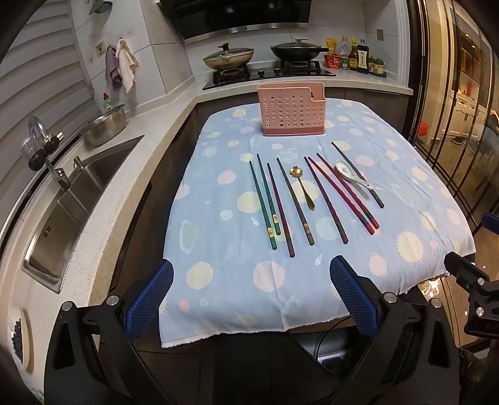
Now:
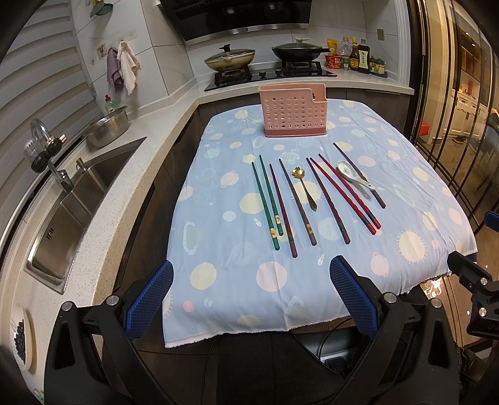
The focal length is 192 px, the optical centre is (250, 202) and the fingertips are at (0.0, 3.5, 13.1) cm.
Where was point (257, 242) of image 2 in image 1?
[254, 241]
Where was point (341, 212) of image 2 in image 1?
[339, 211]
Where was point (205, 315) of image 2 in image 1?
[201, 315]
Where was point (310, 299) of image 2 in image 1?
[308, 299]
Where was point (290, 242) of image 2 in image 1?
[287, 241]
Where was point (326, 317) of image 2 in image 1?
[323, 318]
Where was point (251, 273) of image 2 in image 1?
[247, 272]
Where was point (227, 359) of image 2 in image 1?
[224, 359]
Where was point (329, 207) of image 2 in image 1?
[327, 207]
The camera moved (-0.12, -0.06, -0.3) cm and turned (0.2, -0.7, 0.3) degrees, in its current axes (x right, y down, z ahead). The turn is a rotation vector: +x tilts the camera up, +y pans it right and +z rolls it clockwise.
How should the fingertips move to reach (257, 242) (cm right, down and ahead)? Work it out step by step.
Match in image 1: (254, 241)
Lens distortion: small
Without the rotation = (254, 241) rotated by (-0.2, 0.7, -0.3) degrees = (257, 242)
Parallax in x = 257 - 257 = 0 px, too small to triangulate
Estimated depth ≈ 31.0 cm
Right of the camera ≈ 1.2 cm
Down from the camera ≈ 6.6 cm
Offset = (right, down, depth) - fingertips = (1.2, 6.6, 31.0) - (0.0, 3.5, 13.1) = (1.2, 3.1, 17.9) cm
Would closing now pinch that exact spot? no
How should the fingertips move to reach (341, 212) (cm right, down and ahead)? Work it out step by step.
Match in image 1: (339, 211)
Lens distortion: small
Without the rotation = (339, 211) rotated by (-0.2, 0.7, -0.3) degrees = (342, 211)
Parallax in x = 342 - 341 = 1 px, too small to triangulate
Estimated depth ≈ 32.1 cm
Right of the camera ≈ 16.6 cm
Down from the camera ≈ 1.8 cm
Offset = (right, down, depth) - fingertips = (16.6, 1.8, 32.1) - (0.0, 3.5, 13.1) = (16.6, -1.7, 19.0) cm
Would closing now pinch that exact spot? no
